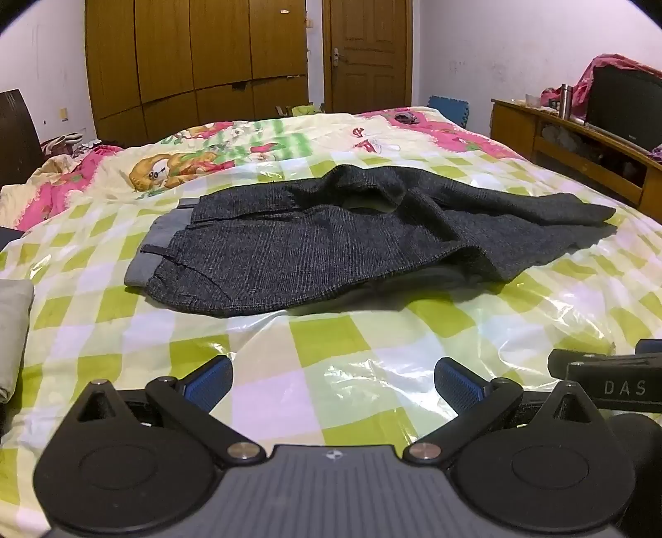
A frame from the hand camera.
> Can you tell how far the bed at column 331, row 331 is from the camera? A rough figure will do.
Seen from the camera, the bed at column 331, row 331 lies at a depth of 26 cm.
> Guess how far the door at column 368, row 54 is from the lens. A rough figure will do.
The door at column 368, row 54 has a depth from the camera of 230 cm.
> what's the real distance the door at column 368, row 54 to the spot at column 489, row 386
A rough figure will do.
The direct distance between the door at column 368, row 54 and the spot at column 489, row 386 works out to 316 cm.
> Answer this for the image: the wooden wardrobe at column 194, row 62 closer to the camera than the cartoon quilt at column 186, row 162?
no
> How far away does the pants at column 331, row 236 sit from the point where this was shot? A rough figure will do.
Looking through the camera, the pants at column 331, row 236 is about 37 cm away.
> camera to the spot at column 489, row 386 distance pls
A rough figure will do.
The estimated depth of the spot at column 489, row 386 from the camera is 9 cm.
